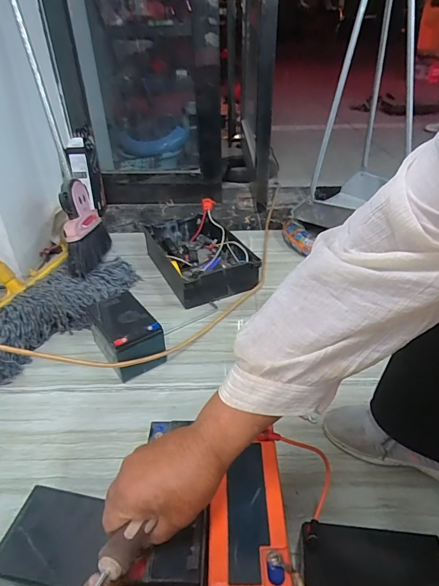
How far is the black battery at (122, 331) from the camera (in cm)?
79.2
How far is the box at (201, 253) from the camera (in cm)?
106.4
